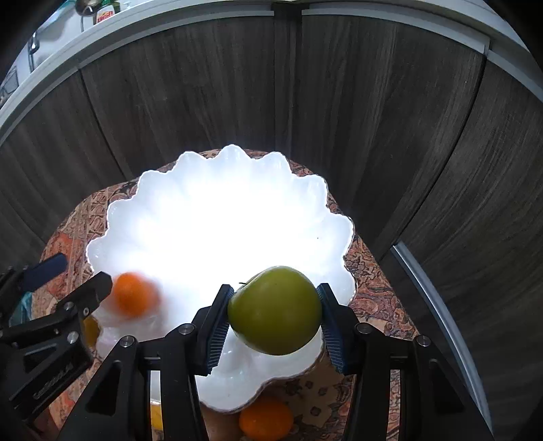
(1) Range to the spot at x=287, y=340 (millimeters)?
Solution: 84 mm
(2) Range to the green apple near x=275, y=310 (millimeters)?
Solution: 85 mm
(3) Range to the spot at x=147, y=329 (millimeters)?
Solution: 177 mm
